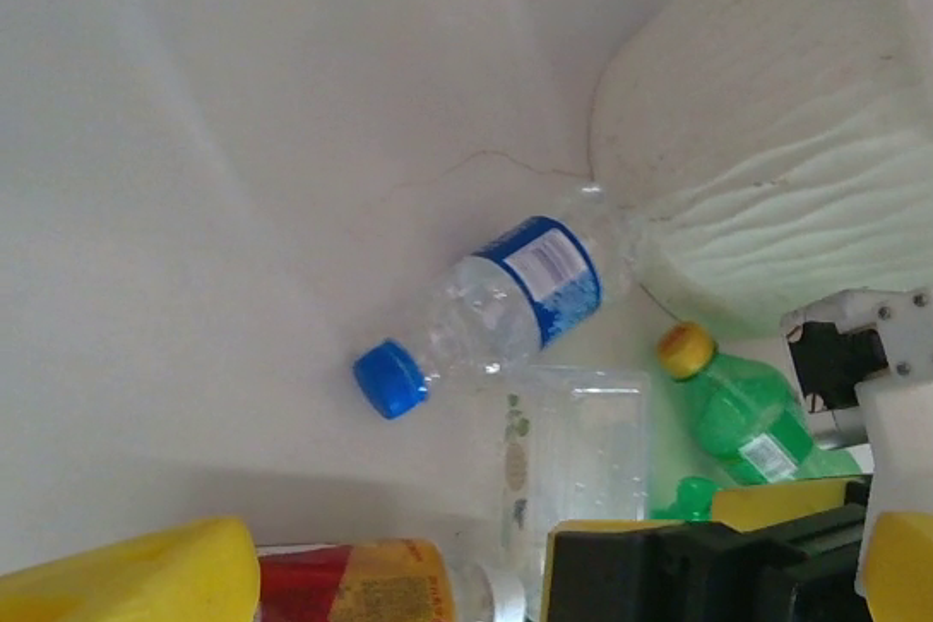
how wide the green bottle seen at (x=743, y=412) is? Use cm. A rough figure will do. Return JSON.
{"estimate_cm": 6}
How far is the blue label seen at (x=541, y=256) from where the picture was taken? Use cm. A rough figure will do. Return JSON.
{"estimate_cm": 30}
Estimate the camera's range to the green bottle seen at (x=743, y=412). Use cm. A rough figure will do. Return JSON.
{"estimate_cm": 36}
